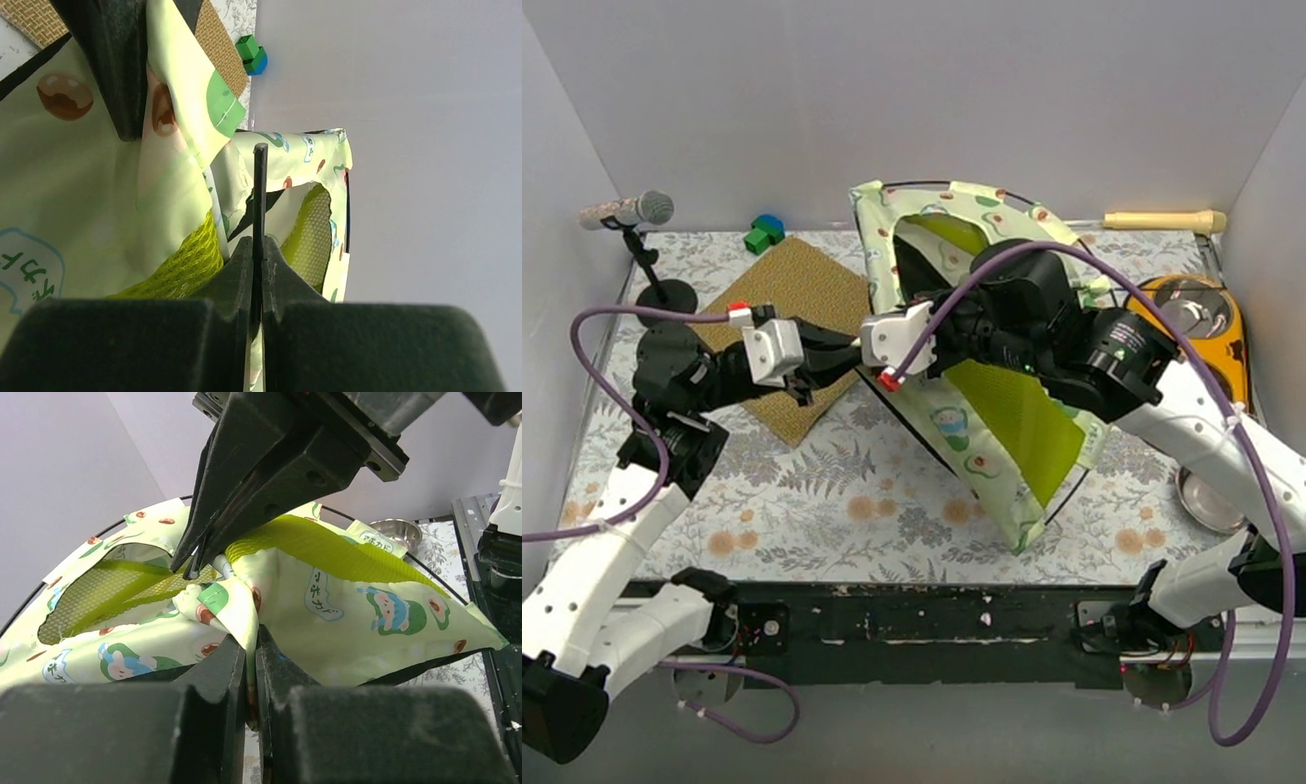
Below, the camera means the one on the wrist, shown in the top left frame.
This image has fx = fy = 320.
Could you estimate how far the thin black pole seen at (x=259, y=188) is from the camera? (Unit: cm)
roughly 10.7cm

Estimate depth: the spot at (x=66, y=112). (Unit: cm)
roughly 10.3cm

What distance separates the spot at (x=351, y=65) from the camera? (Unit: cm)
roughly 63.7cm

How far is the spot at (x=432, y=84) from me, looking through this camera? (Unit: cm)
roughly 56.3cm

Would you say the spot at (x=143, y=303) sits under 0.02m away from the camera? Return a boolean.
false

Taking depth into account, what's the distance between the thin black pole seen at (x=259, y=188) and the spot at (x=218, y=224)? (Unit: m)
roughly 0.018m

